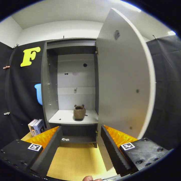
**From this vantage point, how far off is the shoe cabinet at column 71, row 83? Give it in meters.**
around 0.725 m

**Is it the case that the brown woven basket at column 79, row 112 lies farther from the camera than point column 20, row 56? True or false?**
false

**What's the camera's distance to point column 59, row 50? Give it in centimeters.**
around 54.2 cm

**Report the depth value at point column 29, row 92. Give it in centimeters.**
around 79.2 cm

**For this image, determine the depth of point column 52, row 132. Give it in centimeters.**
around 11.2 cm

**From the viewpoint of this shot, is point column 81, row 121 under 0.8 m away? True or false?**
true

